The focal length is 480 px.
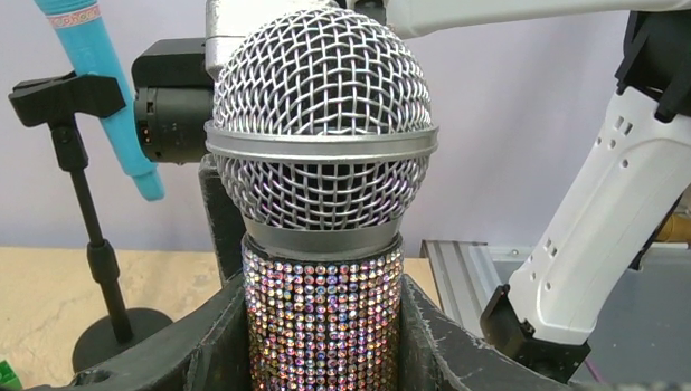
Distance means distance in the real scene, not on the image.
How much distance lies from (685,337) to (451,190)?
34.6 cm

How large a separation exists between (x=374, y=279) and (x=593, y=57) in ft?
1.939

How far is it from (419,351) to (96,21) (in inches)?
14.72

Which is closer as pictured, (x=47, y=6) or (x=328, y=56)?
(x=328, y=56)

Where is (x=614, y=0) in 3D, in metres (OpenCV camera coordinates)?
(0.138, -0.100, 0.244)

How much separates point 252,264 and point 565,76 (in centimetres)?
59.2

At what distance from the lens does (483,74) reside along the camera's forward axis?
0.595 m

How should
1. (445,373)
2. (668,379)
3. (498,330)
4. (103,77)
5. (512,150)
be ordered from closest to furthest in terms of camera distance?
(445,373)
(103,77)
(498,330)
(668,379)
(512,150)

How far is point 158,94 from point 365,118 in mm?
202

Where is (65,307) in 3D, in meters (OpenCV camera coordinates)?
(-0.344, 0.138, 0.586)

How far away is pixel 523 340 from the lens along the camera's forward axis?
37.7cm

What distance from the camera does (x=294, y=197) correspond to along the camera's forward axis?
0.094 m

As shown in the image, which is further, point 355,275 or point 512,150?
point 512,150

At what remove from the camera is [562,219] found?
359 millimetres

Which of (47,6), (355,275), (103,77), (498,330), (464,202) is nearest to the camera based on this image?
(355,275)

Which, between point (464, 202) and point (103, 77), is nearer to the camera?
point (103, 77)

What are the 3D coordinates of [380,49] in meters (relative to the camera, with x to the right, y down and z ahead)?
(0.007, -0.028, 0.094)

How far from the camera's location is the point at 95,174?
66.4cm

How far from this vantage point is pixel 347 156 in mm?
89

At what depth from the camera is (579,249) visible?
345mm

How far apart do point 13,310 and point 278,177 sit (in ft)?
2.102

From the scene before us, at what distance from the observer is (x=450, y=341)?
0.092 meters

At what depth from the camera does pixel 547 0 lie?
0.795 ft
